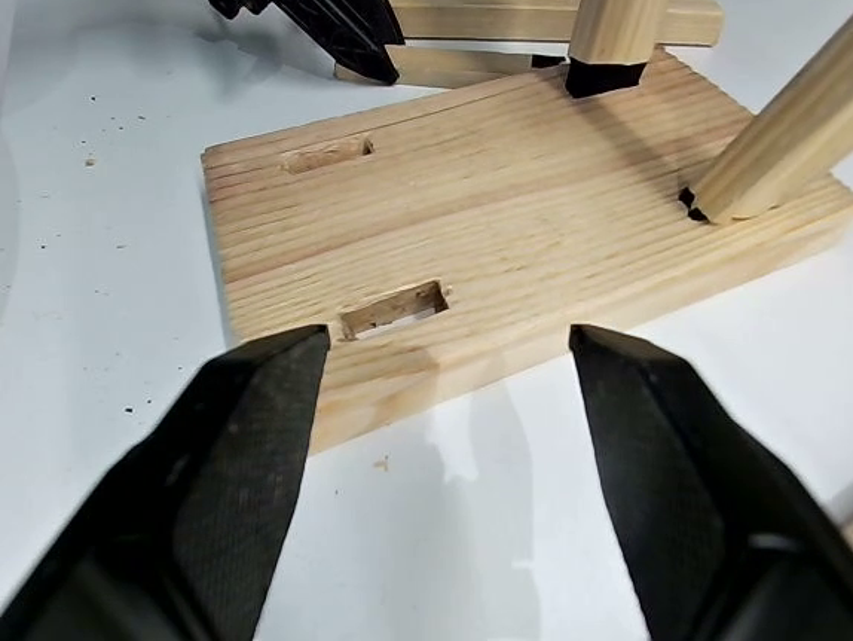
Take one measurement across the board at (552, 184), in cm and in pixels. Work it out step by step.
Real span: about 22.2 cm
Endpoints: (229, 313), (743, 109)
Apparent span = sqrt((743 - 229)^2 + (313 - 109)^2) = 553 px
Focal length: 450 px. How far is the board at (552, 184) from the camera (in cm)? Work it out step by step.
Depth = focal length * real span / apparent span = 450 * 22.2 / 553 = 18.1 cm
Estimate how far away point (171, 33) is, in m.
0.28
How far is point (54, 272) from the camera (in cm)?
18.0
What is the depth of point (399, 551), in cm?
12.7
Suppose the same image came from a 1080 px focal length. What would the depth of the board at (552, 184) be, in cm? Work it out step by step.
Depth = focal length * real span / apparent span = 1080 * 22.2 / 553 = 43.4 cm
